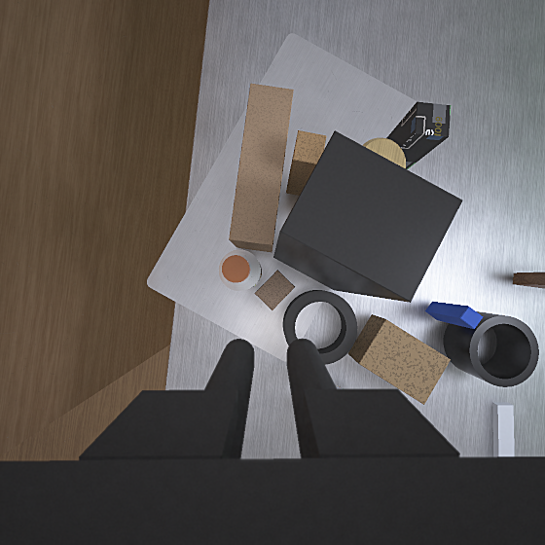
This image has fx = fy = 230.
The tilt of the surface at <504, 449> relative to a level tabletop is 0 degrees.
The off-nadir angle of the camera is 2 degrees.
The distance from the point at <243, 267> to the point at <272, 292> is 11cm.
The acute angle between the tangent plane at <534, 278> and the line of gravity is 0 degrees.
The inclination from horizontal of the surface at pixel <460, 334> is 90 degrees.
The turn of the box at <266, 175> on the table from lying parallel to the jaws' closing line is 82 degrees.
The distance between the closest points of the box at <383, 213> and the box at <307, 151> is 2cm.
